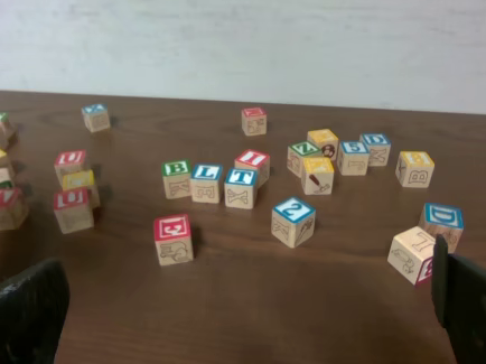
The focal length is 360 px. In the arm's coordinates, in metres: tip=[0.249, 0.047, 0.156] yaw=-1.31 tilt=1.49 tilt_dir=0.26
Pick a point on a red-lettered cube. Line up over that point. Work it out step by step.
Red-lettered cube: pixel (73, 208)
Going straight down, the gripper lands: below the image
Gap right in the image ≈ -0.170 m
Gap up in the image ≈ 0.209 m
Image right, in the arm's axes = (cos(yaw), sin(yaw)) = (cos(-1.31), sin(-1.31)) = (0.258, -0.966)
Image up, in the arm's axes = (-sin(yaw), cos(yaw)) = (0.966, 0.258)
Move = gap right * image right + gap up * image up = -0.170 * (0.258, -0.966) + 0.209 * (0.966, 0.258) = (0.158, 0.218) m
New position = tip + move = (0.249, 0.047) + (0.158, 0.218) = (0.407, 0.265) m
Distance to move = sqrt(0.158^2 + 0.218^2) = 0.269 m
Already lined up (within 0.02 m)? 0.269 >= 0.02, so no
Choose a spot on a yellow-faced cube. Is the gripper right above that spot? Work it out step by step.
Yellow-faced cube: pixel (413, 169)
Going straight down, the gripper lands: below the image
Gap right in the image ≈ 0.179 m
Gap up in the image ≈ 0.281 m
Image right, in the arm's axes = (cos(yaw), sin(yaw)) = (cos(-1.31), sin(-1.31)) = (0.258, -0.966)
Image up, in the arm's axes = (-sin(yaw), cos(yaw)) = (0.966, 0.258)
Move = gap right * image right + gap up * image up = 0.179 * (0.258, -0.966) + 0.281 * (0.966, 0.258) = (0.318, -0.100) m
New position = tip + move = (0.249, 0.047) + (0.318, -0.100) = (0.567, -0.053) m
Distance to move = sqrt(0.318^2 + (-0.100)^2) = 0.333 m
Lined up (within 0.02 m)? 0.333 >= 0.02, so no
